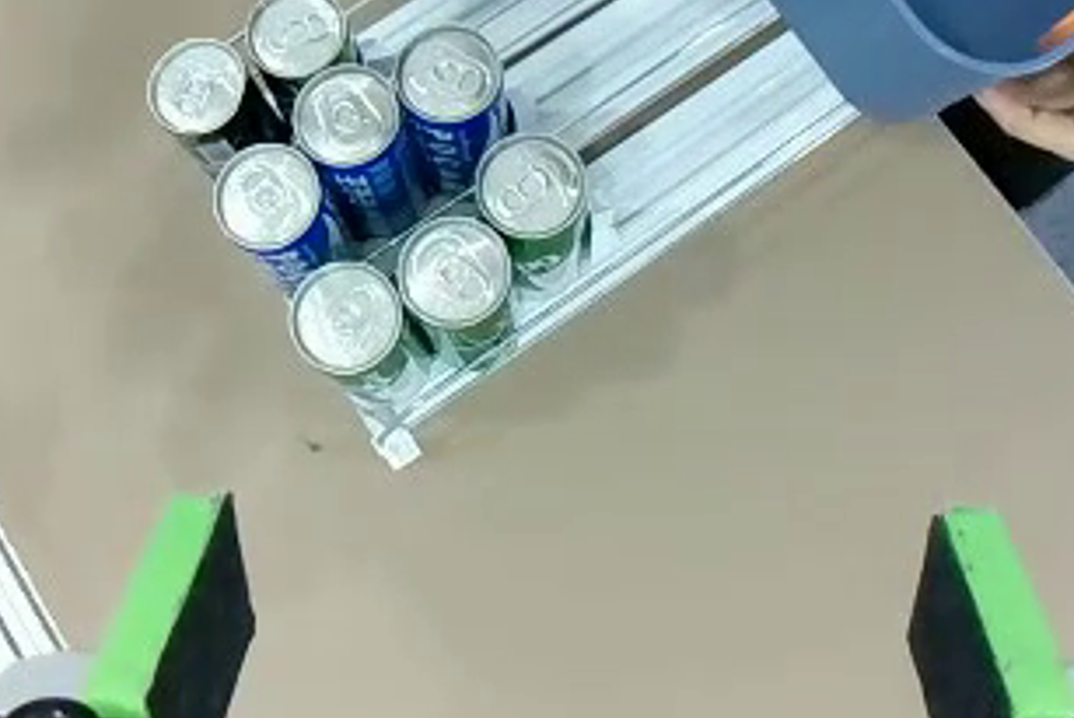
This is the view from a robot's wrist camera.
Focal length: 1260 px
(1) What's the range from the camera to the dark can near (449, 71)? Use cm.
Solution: The camera is 59.7 cm from the dark can near (449, 71).
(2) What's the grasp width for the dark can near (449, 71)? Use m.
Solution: 0.046 m, roughly.
